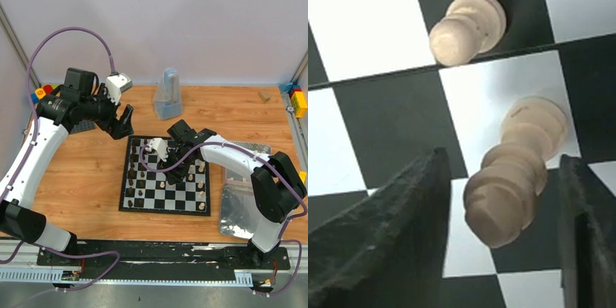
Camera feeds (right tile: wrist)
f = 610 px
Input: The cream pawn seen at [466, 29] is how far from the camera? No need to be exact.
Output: 15 cm, roughly.
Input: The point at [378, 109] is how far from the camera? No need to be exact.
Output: Its depth is about 19 cm.
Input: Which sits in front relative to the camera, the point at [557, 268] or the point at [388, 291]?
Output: The point at [388, 291] is nearer the lens.
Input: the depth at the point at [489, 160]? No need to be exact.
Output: The point at [489, 160] sits about 14 cm away.
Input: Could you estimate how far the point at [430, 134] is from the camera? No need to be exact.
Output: I'd estimate 19 cm.
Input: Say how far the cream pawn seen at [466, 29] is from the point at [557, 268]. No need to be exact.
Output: Roughly 9 cm.
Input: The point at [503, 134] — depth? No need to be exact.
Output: Around 16 cm.
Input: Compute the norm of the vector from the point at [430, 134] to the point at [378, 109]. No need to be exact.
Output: Around 2 cm, point to point.
